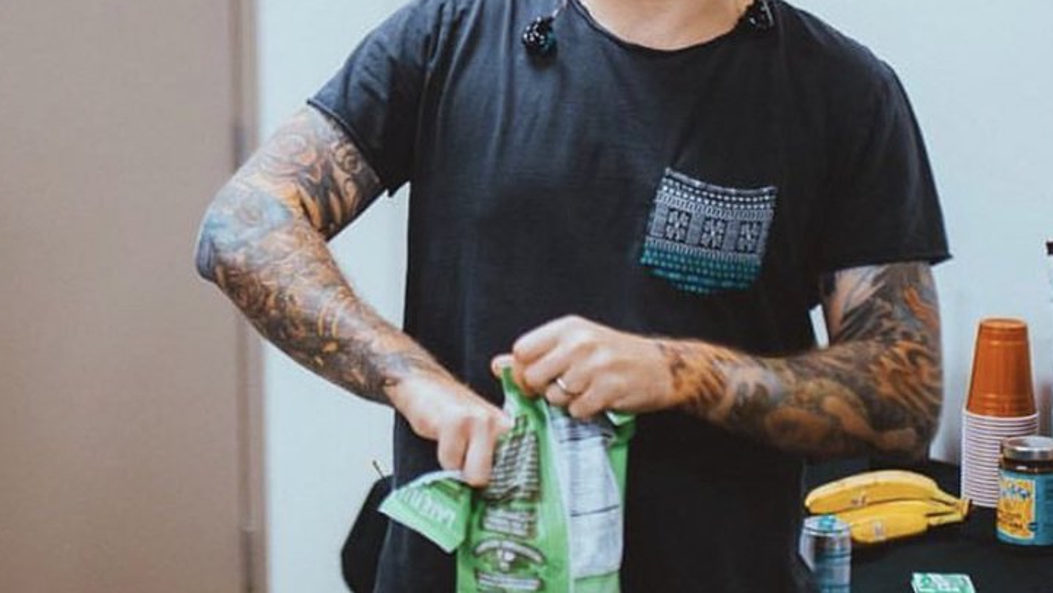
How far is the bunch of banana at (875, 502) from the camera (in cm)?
251.2
